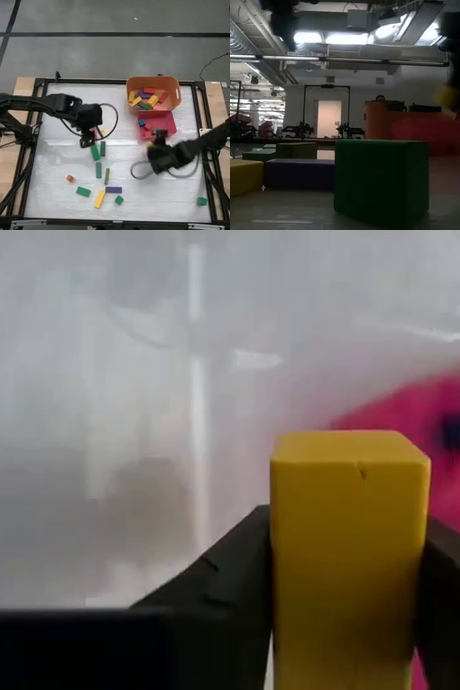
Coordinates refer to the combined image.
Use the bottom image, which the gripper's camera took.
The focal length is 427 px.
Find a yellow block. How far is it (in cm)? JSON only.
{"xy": [350, 537], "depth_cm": 8.2}
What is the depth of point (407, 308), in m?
0.26
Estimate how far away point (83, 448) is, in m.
0.16
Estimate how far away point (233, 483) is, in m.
0.19
